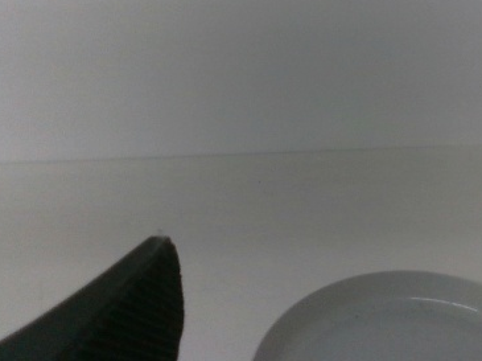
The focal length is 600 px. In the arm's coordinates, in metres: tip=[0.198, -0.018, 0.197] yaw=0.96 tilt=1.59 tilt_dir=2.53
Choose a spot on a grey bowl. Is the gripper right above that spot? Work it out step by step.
Grey bowl: at (404, 315)
Going straight down, the gripper lands: below the image
Error right in the image ≈ 0.034 m
Error up in the image ≈ 0.235 m
Image right, in the arm's axes = (cos(yaw), sin(yaw)) = (cos(0.96), sin(0.96)) = (0.574, 0.819)
Image up, in the arm's axes = (-sin(yaw), cos(yaw)) = (-0.819, 0.574)
Move = error right * image right + error up * image up = 0.034 * (0.574, 0.819) + 0.235 * (-0.819, 0.574) = (-0.173, 0.163) m
New position = tip + move = (0.198, -0.018) + (-0.173, 0.163) = (0.025, 0.145) m
Distance to move = sqrt((-0.173)^2 + 0.163^2) = 0.238 m
Lined up (within 0.02 m)? 0.238 >= 0.02, so no
